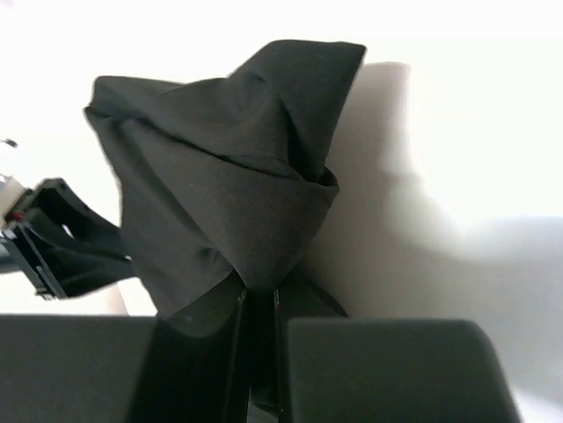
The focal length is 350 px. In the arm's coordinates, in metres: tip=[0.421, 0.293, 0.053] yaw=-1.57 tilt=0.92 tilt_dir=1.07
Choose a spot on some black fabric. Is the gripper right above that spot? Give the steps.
Black fabric: pixel (230, 189)
Going straight down, the gripper lands at: (322, 228)
Error right in the picture: about 0.007 m, ignoring height (the point only appears left of the landing spot because of the viewpoint)
Error up in the picture: about 0.039 m
Picture right, in the arm's axes = (cos(yaw), sin(yaw)) = (cos(-1.57), sin(-1.57)) = (0.001, -1.000)
Picture up, in the arm's axes = (-sin(yaw), cos(yaw)) = (1.000, 0.001)
Move = error right * picture right + error up * picture up = 0.007 * (0.001, -1.000) + 0.039 * (1.000, 0.001) = (0.039, -0.007) m
New position = tip + move = (0.421, 0.293) + (0.039, -0.007) = (0.460, 0.286) m
Distance to move = sqrt(0.039^2 + (-0.007)^2) = 0.040 m
Lined up (within 0.02 m)? 0.040 >= 0.02, so no
